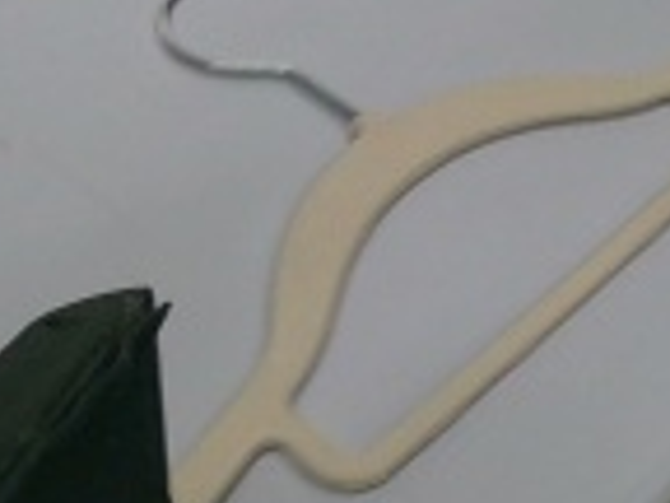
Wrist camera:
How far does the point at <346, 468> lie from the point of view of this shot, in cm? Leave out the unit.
20.1
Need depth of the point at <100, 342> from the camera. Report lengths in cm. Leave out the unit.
8.7
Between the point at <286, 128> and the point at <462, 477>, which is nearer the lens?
point at <462, 477>
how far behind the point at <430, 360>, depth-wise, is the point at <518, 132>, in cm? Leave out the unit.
4.6
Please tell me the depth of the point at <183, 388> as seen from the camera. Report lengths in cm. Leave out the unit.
21.6
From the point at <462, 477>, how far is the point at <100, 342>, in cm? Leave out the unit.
12.9
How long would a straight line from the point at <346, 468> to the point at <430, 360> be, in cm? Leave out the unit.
3.3
